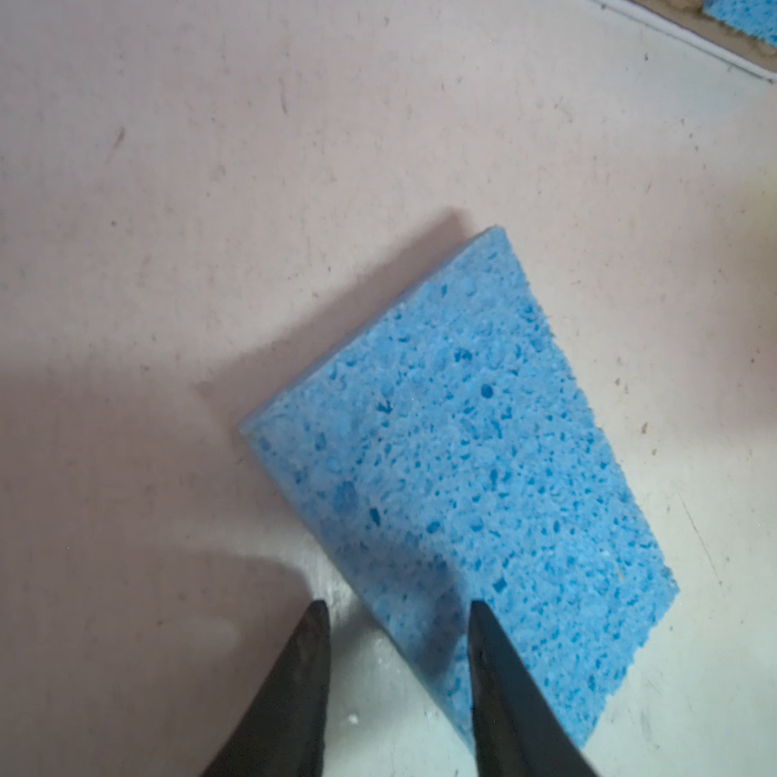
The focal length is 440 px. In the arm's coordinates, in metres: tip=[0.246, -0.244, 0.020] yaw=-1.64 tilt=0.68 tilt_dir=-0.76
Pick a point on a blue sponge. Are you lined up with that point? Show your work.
Blue sponge: pixel (450, 471)
Going straight down, the gripper lands at: (394, 632)
Error right in the image ≈ 0.014 m
Error up in the image ≈ 0.031 m
Image right, in the arm's axes = (cos(yaw), sin(yaw)) = (cos(-1.64), sin(-1.64)) = (-0.069, -0.998)
Image up, in the arm's axes = (-sin(yaw), cos(yaw)) = (0.998, -0.069)
Move = error right × image right + error up × image up = 0.014 × (-0.069, -0.998) + 0.031 × (0.998, -0.069) = (0.030, -0.016) m
New position = tip + move = (0.246, -0.244) + (0.030, -0.016) = (0.276, -0.260) m
Distance to move = √(0.030² + (-0.016)²) = 0.034 m
Lined up (within 0.02 m)? 0.034 ≥ 0.02, so no
